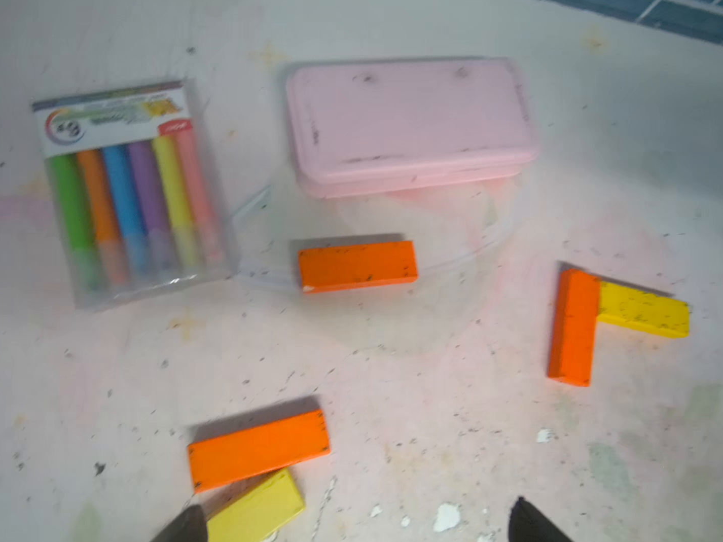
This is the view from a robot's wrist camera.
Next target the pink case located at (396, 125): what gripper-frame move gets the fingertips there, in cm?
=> Right by 2.9 cm, up by 9.1 cm, forward by 22.0 cm
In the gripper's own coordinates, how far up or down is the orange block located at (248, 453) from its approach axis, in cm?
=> Down by 8.8 cm
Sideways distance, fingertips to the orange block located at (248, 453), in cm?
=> Left by 7.1 cm
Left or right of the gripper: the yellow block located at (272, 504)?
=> Left
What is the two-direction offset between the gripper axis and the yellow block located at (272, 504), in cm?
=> Left by 5.5 cm, down by 11.3 cm
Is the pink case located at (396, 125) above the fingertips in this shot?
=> Yes
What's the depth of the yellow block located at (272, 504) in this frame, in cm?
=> 22.0 cm
